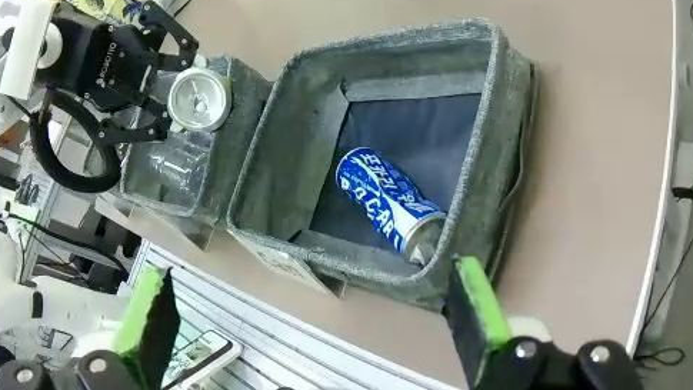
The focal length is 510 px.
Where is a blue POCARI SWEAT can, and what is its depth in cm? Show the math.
Position in the image: (405, 216)
Opposite edges: (371, 222), (412, 182)
Size in pixels = √((412 - 371)² + (222 - 182)²) = 57 px
Actual size ≈ 5.0 cm
Depth = focal length · actual size / size in pixels = 510 · 5.0 / 57 = 44.7 cm
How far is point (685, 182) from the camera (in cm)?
95.3
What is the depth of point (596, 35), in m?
0.39
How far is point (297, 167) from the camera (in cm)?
59.9
